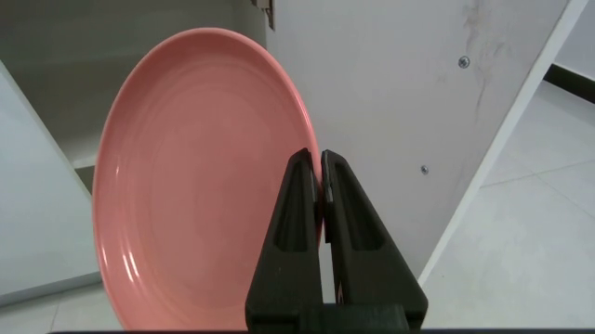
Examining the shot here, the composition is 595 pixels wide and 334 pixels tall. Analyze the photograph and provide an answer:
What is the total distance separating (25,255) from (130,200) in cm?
62.8

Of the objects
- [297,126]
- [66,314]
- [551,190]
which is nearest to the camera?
[297,126]

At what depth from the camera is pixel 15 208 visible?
0.533 m

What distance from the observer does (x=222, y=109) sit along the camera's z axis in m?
0.156

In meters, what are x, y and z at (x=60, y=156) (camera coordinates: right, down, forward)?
(-0.389, -0.026, 0.503)

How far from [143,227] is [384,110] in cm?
21.8

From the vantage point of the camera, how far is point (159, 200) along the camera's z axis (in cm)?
18.0

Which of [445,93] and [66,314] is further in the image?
[66,314]

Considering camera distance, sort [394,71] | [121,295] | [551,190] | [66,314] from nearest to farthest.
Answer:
[121,295]
[394,71]
[66,314]
[551,190]

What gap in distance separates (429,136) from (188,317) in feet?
0.692

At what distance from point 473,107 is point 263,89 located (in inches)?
5.69

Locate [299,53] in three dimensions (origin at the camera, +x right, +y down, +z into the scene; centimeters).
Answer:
(0.7, -15.4, 39.4)

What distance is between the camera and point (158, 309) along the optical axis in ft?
0.557

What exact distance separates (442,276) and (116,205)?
2.729 ft

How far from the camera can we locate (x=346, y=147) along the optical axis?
0.360 meters

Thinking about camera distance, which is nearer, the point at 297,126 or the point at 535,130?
the point at 297,126

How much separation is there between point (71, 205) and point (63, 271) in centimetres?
20.6

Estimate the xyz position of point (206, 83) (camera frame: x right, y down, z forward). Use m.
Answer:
(-0.045, -0.045, 0.156)

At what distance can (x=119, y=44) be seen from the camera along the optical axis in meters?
0.826

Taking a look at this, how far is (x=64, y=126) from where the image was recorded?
0.601 metres

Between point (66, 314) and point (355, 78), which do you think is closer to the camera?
point (355, 78)

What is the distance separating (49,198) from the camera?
540mm

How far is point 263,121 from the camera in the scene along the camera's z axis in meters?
0.144
